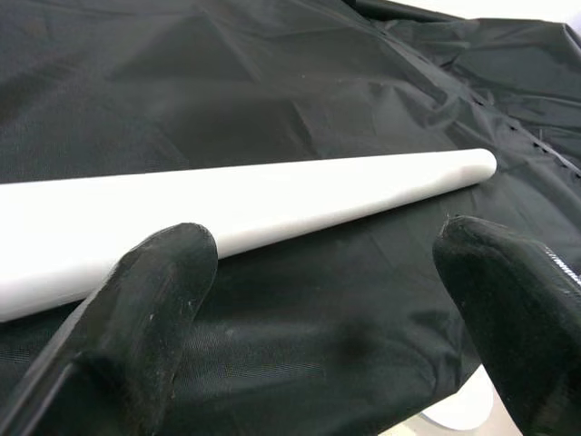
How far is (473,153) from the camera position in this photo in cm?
22.3

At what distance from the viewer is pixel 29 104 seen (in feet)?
0.508

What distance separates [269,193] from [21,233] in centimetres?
7.3

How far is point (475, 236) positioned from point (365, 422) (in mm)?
72

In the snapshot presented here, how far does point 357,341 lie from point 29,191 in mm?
112

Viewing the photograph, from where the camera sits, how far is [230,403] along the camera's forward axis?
10.5 centimetres

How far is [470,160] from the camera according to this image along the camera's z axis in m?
0.218

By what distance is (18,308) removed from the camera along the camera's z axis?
9.0cm

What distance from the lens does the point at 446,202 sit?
0.214 metres

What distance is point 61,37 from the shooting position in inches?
8.06

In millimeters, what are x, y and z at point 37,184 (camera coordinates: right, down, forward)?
(-72, -9, 102)

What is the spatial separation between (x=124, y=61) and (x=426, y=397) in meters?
0.224

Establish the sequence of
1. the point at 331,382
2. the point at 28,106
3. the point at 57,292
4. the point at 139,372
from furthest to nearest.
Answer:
the point at 28,106 → the point at 331,382 → the point at 57,292 → the point at 139,372

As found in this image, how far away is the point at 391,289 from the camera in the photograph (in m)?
0.152

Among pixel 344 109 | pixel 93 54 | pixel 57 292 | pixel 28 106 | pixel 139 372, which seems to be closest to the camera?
pixel 139 372

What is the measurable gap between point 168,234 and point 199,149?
9.4 centimetres

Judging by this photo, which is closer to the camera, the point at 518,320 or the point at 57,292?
the point at 518,320

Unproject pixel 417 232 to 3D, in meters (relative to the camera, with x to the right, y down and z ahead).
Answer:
(0.061, 0.008, 0.185)

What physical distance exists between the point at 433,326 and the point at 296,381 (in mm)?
65

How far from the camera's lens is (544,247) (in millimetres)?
71

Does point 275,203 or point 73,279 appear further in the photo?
point 275,203

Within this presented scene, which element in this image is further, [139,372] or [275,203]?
[275,203]

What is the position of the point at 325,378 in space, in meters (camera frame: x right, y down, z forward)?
(0.010, 0.052, 0.120)
